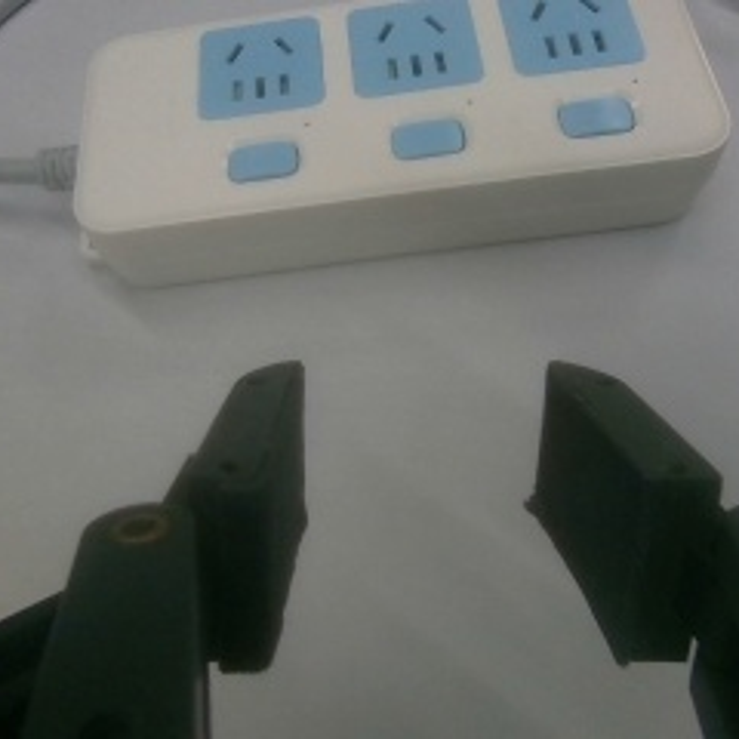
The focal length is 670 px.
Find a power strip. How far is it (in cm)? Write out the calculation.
Location: (340, 130)
Edges: (83, 166), (715, 86)
Span in the image = sqrt((715 - 83)**2 + (166 - 86)**2) = 637 px
True span ~ 16.4 cm
Distance = focal length * true span / span in the image = 670 * 16.4 / 637 = 17.2 cm
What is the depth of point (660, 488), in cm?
7.0
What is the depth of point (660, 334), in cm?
17.5
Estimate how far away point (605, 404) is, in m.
0.086
